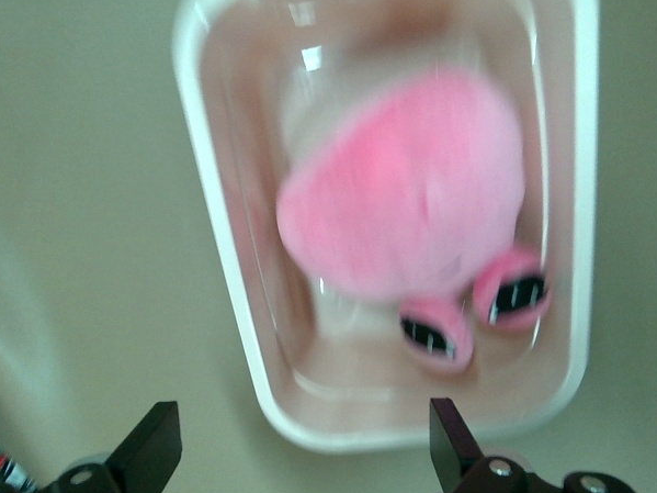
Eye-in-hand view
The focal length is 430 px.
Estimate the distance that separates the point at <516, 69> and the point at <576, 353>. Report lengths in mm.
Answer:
~215 mm
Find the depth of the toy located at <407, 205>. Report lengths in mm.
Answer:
~277 mm
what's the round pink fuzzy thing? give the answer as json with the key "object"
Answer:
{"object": "plush toy"}
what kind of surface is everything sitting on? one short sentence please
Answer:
it's a plain, smooth surface in a dull greenish-grey colour.
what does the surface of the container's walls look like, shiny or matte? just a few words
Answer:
smooth and shiny
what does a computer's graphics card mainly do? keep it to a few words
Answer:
renders images for the display
